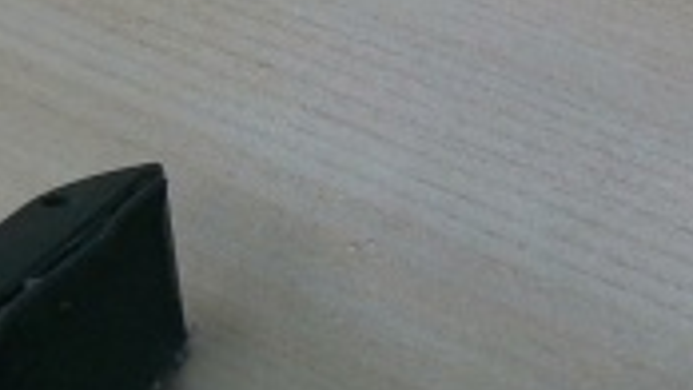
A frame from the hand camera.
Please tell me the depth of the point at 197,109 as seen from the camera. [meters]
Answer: 0.117
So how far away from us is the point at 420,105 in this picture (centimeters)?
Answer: 11.2
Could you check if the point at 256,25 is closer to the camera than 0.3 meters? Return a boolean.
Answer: True
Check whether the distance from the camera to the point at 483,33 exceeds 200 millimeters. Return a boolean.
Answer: False
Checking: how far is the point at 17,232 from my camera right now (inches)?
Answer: 2.9
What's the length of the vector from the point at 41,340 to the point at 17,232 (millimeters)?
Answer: 10
